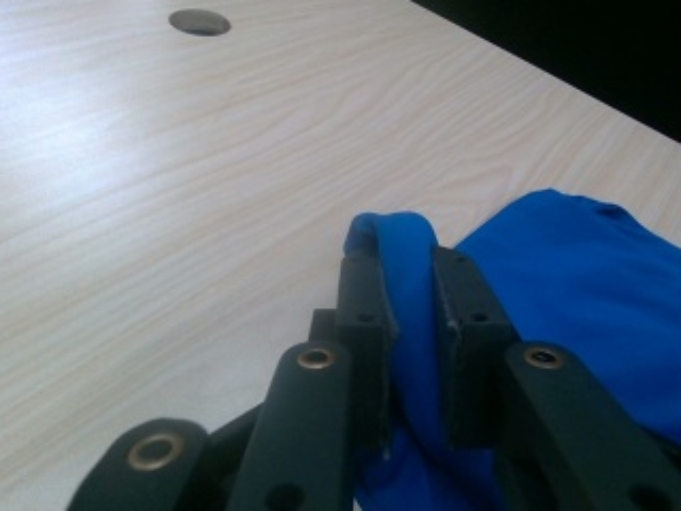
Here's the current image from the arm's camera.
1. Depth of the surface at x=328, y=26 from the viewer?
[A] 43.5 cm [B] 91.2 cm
[A] 43.5 cm
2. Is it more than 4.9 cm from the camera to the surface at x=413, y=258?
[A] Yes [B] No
[A] Yes
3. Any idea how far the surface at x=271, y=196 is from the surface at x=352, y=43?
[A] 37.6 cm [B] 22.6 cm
[B] 22.6 cm
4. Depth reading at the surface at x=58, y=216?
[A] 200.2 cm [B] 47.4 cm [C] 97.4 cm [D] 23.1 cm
[D] 23.1 cm
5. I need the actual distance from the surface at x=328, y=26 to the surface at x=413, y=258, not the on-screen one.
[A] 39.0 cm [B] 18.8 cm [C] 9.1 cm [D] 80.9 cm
[A] 39.0 cm
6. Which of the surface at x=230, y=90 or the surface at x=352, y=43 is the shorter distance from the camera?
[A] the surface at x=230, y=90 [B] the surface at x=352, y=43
[A] the surface at x=230, y=90
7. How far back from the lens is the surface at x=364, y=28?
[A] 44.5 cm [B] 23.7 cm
[A] 44.5 cm
